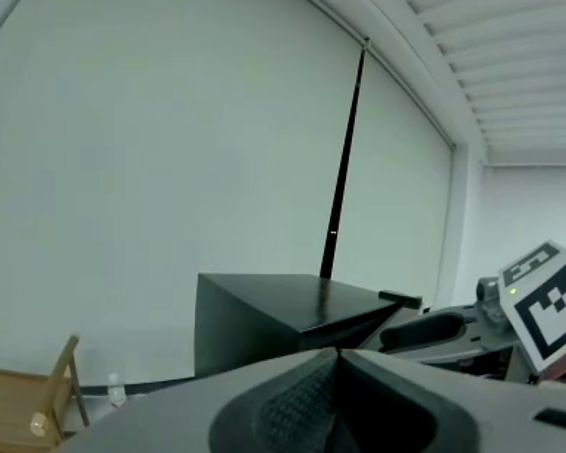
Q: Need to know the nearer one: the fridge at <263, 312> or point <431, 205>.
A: the fridge at <263, 312>
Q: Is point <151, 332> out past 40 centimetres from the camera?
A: yes
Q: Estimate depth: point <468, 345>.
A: 0.119 metres
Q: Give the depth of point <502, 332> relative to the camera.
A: 0.106 metres
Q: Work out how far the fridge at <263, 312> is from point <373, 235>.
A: 1.254 metres
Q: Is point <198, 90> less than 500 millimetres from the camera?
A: no
